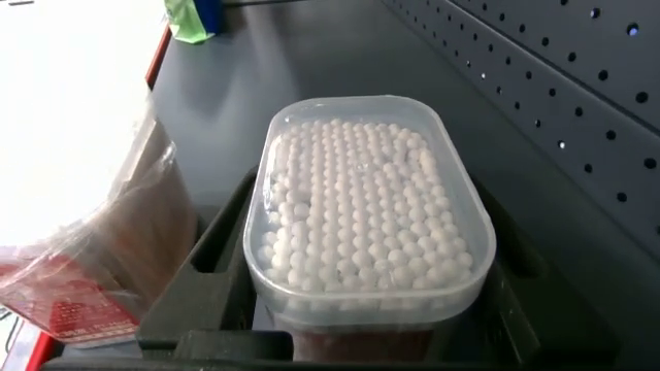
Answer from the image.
Query: Who's closer to the camera, the spot at pixel <591, 217> or the spot at pixel <55, 277>?
Result: The spot at pixel <55, 277>.
Query: Give the depth of the spot at pixel <287, 309> relative to the camera.
Result: About 0.085 m.
Query: Depth to the spot at pixel <51, 268>, please.
Result: About 0.105 m.
Query: closest to cam between the spot at pixel <357, 61> and the spot at pixel <345, 257>?
Result: The spot at pixel <345, 257>.
